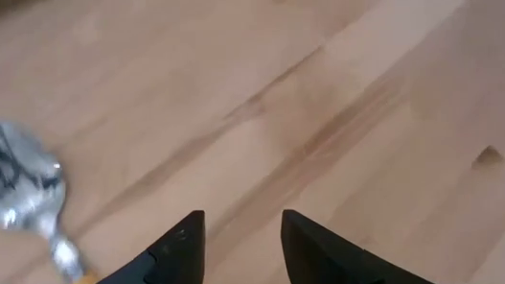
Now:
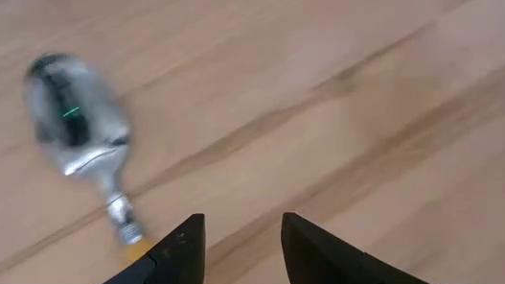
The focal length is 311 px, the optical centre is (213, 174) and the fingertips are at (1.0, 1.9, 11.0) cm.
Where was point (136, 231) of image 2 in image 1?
[81, 269]
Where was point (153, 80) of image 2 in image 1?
[81, 130]
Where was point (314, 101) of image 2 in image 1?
[231, 125]
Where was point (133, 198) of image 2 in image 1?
[75, 238]
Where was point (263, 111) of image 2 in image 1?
[186, 142]
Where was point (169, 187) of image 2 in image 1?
[108, 223]
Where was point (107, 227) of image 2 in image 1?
[53, 270]
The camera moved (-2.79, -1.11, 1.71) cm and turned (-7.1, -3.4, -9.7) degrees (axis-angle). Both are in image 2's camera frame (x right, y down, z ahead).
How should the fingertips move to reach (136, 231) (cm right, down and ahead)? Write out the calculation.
In image 1: (81, 269)
Lens distortion: small
With the camera's turn undone = (81, 269) rotated by (7.1, 3.4, 9.7) degrees = (95, 206)
Disparity in x = 95 - 136 = -41 px
Pixels from centre = 95 - 213 = -118 px
Depth = (focal length * move right - pixels from centre * move ahead) / disparity = (311 * (-2.79) - (-118) * 1.71) / (-41) = (-867.69 - (-201.78)) / (-41) = -665.91 / (-41) = 16.2 cm
Right of the camera = (x - centre x) * depth / focal length = (136 - 213) * 16.2 / 311 = -4.0 cm
Down from the camera = (y - centre y) * depth / focal length = (231 - 174) * 16.2 / 311 = 3.0 cm
Offset = (right, down, depth) - fingertips = (-4.0, 3.0, 16.2) - (1.0, 1.9, 11.0) = (-5.0, 1.1, 5.2) cm
Would the fingertips close on that exact spot? no
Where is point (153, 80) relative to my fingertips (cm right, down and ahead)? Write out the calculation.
In image 1: (81, 130)
Lens distortion: small
With the camera's turn undone = (81, 130) rotated by (7.1, 3.4, 9.7) degrees = (111, 71)
Disparity in x = 111 - 153 = -42 px
Pixels from centre = 111 - 213 = -102 px
Depth = (focal length * move right - pixels from centre * move ahead) / disparity = (311 * (-2.79) - (-102) * 1.71) / (-42) = (-867.69 - (-174.42)) / (-42) = -693.27 / (-42) = 16.5 cm
Right of the camera = (x - centre x) * depth / focal length = (153 - 213) * 16.5 / 311 = -3.2 cm
Down from the camera = (y - centre y) * depth / focal length = (80 - 174) * 16.5 / 311 = -5.0 cm
Offset = (right, down, depth) - fingertips = (-3.2, -5.0, 16.5) - (1.0, 1.9, 11.0) = (-4.2, -6.9, 5.5) cm
Would the fingertips close on that exact spot? no
